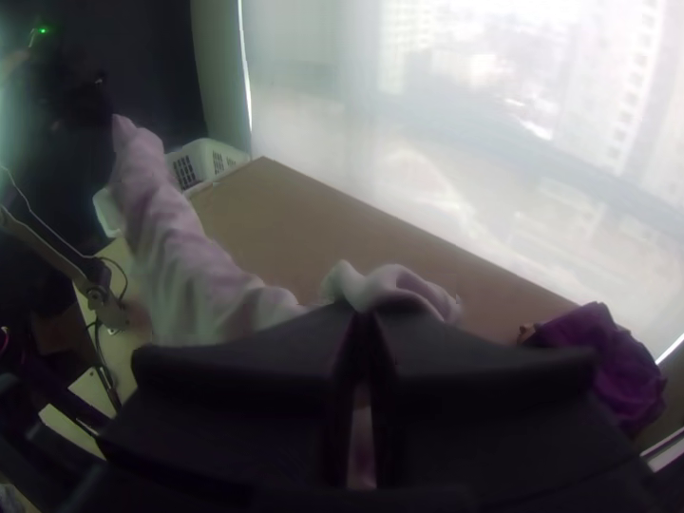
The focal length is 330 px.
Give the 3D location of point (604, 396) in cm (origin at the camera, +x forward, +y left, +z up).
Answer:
(31.7, -35.9, -21.5)

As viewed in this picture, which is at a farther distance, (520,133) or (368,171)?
(368,171)

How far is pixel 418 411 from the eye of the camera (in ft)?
0.13

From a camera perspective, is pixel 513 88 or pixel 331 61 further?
pixel 331 61

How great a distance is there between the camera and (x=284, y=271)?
0.70 m

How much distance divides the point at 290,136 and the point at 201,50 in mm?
829

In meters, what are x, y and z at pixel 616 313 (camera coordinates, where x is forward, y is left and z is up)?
(0.695, -0.789, -0.200)

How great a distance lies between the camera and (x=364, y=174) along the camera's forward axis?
1.09 m

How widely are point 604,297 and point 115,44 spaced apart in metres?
2.25

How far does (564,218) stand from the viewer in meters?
0.69

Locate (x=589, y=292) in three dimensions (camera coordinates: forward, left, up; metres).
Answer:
(0.732, -0.696, -0.125)

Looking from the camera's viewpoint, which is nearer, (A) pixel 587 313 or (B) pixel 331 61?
(A) pixel 587 313

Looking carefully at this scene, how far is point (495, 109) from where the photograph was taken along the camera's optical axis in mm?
668

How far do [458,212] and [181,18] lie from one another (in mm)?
1703

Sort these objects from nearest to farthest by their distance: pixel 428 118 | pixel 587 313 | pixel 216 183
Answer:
pixel 587 313 < pixel 428 118 < pixel 216 183

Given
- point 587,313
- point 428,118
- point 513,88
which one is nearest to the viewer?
point 587,313

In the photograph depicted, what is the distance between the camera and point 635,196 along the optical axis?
1.708 feet

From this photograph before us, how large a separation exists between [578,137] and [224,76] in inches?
59.15

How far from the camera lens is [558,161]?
2.062ft

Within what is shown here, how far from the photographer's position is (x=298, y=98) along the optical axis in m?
1.10

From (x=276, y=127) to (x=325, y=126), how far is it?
29.8 cm

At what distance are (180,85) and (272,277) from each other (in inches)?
58.36

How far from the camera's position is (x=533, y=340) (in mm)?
489
